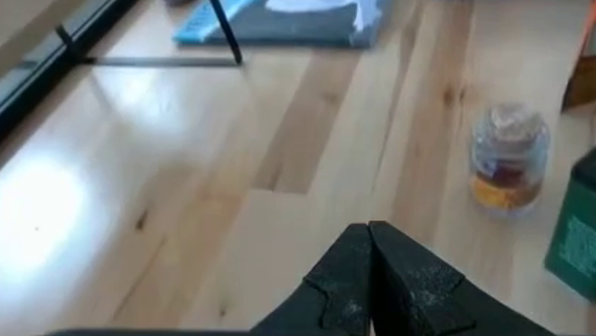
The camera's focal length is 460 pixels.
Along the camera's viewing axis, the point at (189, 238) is 0.312 meters out.
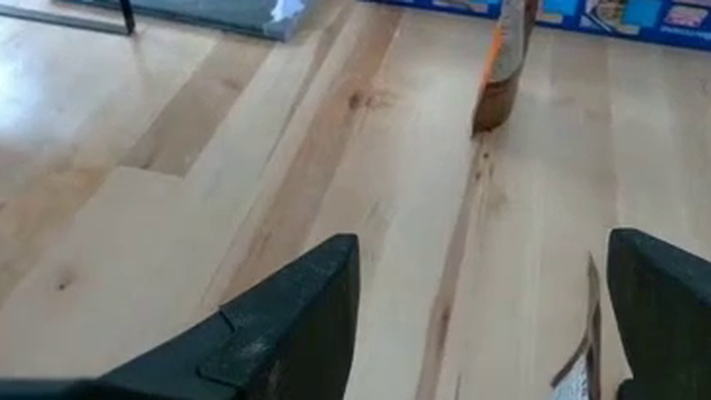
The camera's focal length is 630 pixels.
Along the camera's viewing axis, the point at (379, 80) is 0.474 meters out.
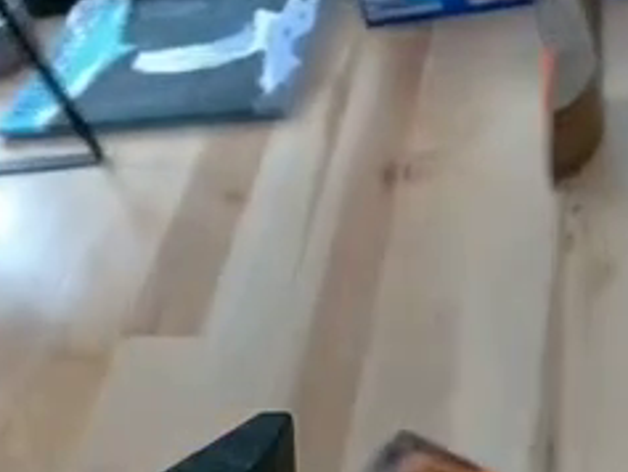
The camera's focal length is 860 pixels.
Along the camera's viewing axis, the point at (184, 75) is 0.587 meters out.
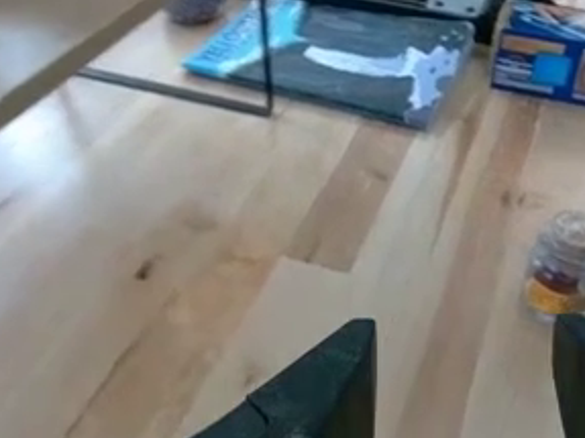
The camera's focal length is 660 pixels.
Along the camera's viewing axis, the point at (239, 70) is 0.568 meters out.
